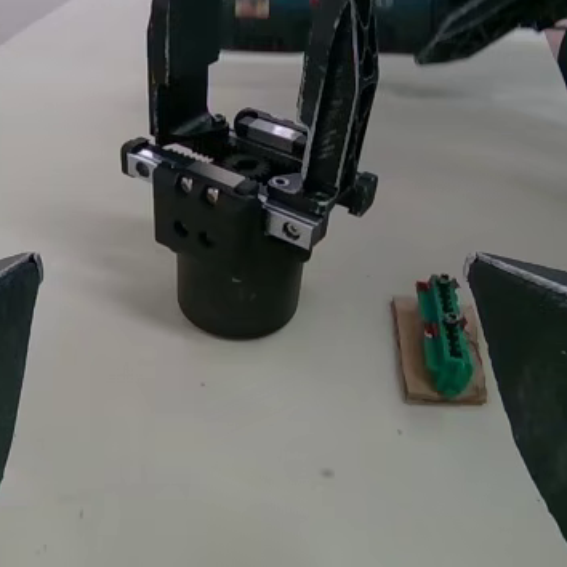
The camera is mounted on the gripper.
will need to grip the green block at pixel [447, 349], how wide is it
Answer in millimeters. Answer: 13
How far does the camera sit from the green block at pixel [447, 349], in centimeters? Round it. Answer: 21
